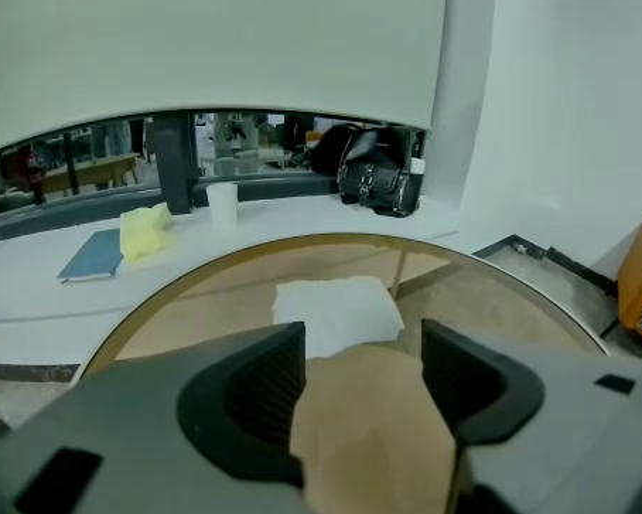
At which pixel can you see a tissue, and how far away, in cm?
(337, 312), 23.0 centimeters
